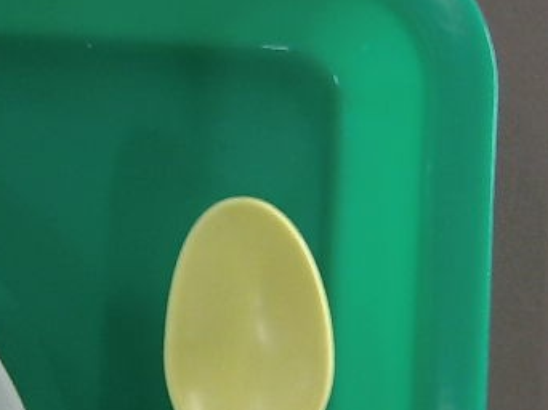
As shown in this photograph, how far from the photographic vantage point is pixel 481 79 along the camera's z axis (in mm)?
158

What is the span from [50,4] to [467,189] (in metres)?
0.098

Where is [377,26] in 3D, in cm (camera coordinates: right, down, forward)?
(2.2, -3.8, 16.1)

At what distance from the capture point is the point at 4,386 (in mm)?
150

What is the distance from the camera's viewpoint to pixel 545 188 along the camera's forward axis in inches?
7.75

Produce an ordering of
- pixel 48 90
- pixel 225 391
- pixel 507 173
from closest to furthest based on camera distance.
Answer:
pixel 225 391 → pixel 48 90 → pixel 507 173

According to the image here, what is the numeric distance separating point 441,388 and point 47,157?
10.1 cm

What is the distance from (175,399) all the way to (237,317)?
0.068 feet

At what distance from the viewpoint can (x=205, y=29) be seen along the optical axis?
171 mm

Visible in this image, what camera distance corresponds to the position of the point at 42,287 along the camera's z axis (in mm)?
171

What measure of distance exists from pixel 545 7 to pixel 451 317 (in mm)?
88

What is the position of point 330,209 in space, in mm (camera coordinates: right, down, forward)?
(13, 1, 182)

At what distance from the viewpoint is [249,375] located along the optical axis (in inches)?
5.91

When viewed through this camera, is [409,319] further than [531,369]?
No

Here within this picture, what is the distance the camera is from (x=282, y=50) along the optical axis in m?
0.178

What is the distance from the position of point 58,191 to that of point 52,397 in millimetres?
49

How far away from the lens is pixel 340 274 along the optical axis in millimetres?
181

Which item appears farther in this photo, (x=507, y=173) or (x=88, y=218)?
(x=507, y=173)

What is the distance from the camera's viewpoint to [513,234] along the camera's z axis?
0.196 m

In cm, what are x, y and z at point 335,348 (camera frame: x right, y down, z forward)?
(1.5, 3.4, 18.2)

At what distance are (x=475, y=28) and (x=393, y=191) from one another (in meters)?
0.038

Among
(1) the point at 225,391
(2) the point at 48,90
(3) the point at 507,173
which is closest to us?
(1) the point at 225,391

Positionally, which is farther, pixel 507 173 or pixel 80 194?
pixel 507 173
